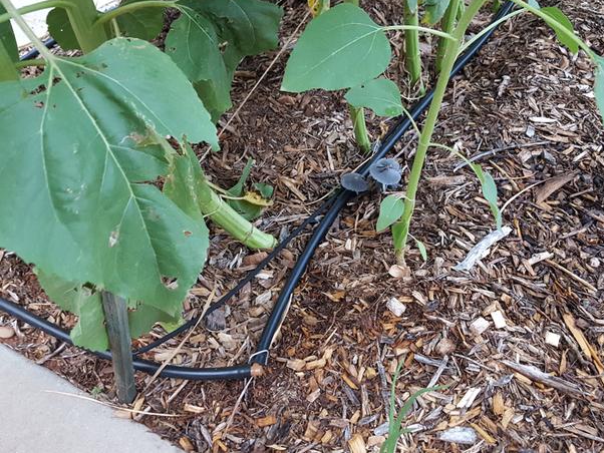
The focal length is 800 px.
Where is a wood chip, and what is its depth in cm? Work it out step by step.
Location: (545, 378)
Edge pixels: (502, 361), (584, 394)
Size in the image = sqrt((584 - 502)**2 + (394 - 361)**2) = 88 px
True size ~ 9.7 cm
Depth = focal length * true size / size in the image = 800 * 9.7 / 88 = 88.2 cm
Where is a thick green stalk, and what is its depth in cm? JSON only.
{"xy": [436, 105], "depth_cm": 79.2}
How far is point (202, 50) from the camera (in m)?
0.833
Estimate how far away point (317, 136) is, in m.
1.129
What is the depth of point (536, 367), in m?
0.885
